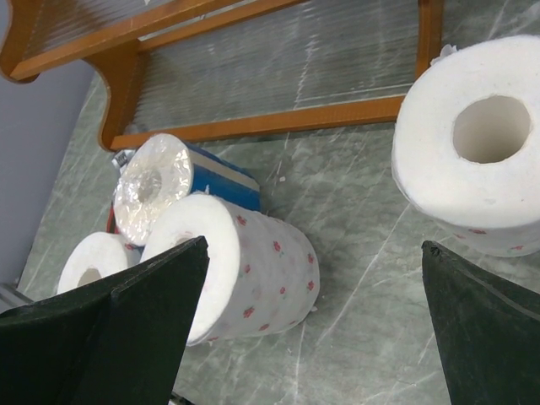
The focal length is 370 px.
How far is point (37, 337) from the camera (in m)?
0.064
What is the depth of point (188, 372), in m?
0.401
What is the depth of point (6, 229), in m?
0.660
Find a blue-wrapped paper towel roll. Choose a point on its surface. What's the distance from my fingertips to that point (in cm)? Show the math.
Where the fingertips would meet: pixel (311, 247), depth ≈ 14.9 cm
Blue-wrapped paper towel roll: pixel (173, 170), depth ≈ 33.6 cm
Ahead = object depth − fingertip depth = 33.6 − 14.9 = 18.7 cm
Right of the fingertips ≈ -13.4 cm
Down from the fingertips ≈ -4.6 cm
Straight-line distance = √(ahead² + right² + down²) = √(18.7² + (-13.4)² + (-4.6)²) = 23.5 cm
